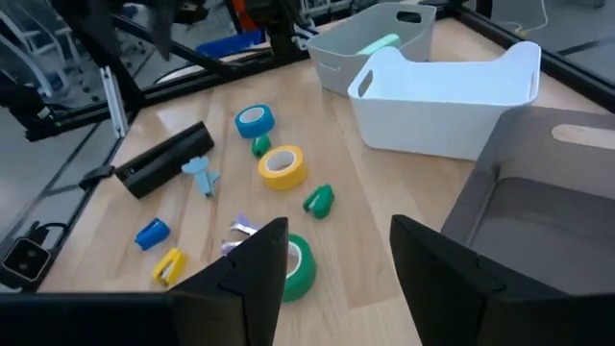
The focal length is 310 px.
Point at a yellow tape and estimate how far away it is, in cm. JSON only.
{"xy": [282, 172], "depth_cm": 39.0}
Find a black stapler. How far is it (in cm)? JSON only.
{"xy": [150, 169], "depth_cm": 45.8}
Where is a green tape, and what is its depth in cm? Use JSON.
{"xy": [302, 277], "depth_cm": 28.1}
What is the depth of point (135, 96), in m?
0.70
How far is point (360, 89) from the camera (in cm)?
40.1
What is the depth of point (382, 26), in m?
0.59
